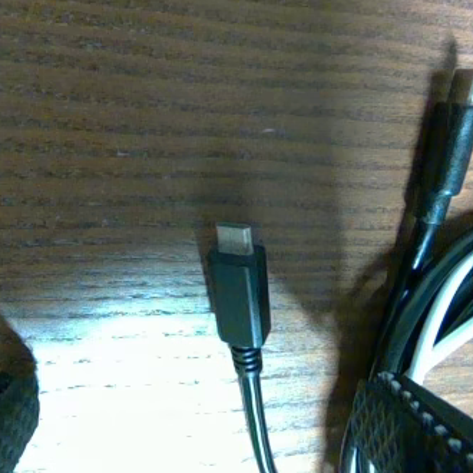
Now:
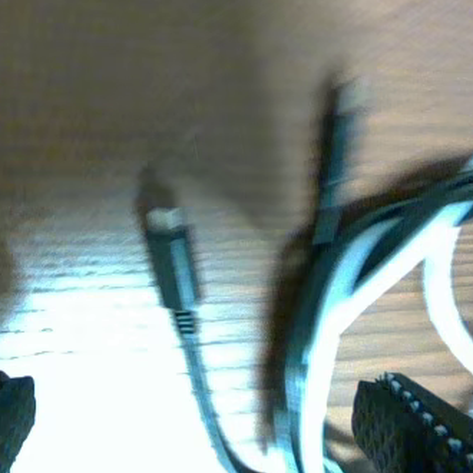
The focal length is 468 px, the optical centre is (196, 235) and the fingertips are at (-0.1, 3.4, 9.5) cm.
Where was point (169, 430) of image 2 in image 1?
[216, 471]
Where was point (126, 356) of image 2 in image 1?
[173, 391]
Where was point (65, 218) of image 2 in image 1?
[110, 231]
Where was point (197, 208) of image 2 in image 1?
[267, 220]
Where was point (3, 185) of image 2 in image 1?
[35, 188]
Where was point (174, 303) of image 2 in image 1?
[236, 336]
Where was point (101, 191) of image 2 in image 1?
[154, 199]
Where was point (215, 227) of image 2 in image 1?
[288, 243]
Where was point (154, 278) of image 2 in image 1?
[211, 304]
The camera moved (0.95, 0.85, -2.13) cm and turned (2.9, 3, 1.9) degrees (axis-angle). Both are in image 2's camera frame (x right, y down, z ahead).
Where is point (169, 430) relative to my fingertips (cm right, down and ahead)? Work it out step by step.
Same point in image 1: (216, 471)
Lens distortion: small
Corrected for the turn = (216, 471) rotated by (-2.9, -3, -1.9) degrees = (200, 501)
Disparity in y = 501 − 430 = 71 px
Pixels from centre = 501 − 235 = 266 px
Depth = (focal length × move down − pixels from centre × move ahead) / disparity = (468 × 0.85 − 266 × (-2.13)) / 71 = (397.8 − (-566.58)) / 71 = 964.38 / 71 = 13.6 cm
Right of the camera = (x − centre x) × depth / focal length = (169 − 196) × 13.6 / 468 = -0.8 cm
Down from the camera = (y − centre y) × depth / focal length = (430 − 235) × 13.6 / 468 = 5.7 cm
From the fingertips = (right, down, depth) − fingertips = (-0.8, 5.7, 13.6) − (-0.1, 3.4, 9.5) = (-0.7, 2.3, 4.1) cm
Between the fingers? no
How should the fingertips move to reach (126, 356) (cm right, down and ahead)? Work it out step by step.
Same point in image 1: (173, 391)
Lens distortion: small
Corrected for the turn = (173, 391) rotated by (-2.9, -3, -1.9) degrees = (153, 420)
Disparity in y = 420 − 356 = 64 px
Pixels from centre = 420 − 235 = 185 px
Depth = (focal length × move down − pixels from centre × move ahead) / disparity = (468 × 0.85 − 185 × (-2.13)) / 64 = (397.8 − (-394.05)) / 64 = 791.85 / 64 = 12.4 cm
Right of the camera = (x − centre x) × depth / focal length = (126 − 196) × 12.4 / 468 = -1.9 cm
Down from the camera = (y − centre y) × depth / focal length = (356 − 235) × 12.4 / 468 = 3.2 cm
From the fingertips = (right, down, depth) − fingertips = (-1.9, 3.2, 12.4) − (-0.1, 3.4, 9.5) = (-1.8, -0.2, 2.9) cm
Between the fingers? no
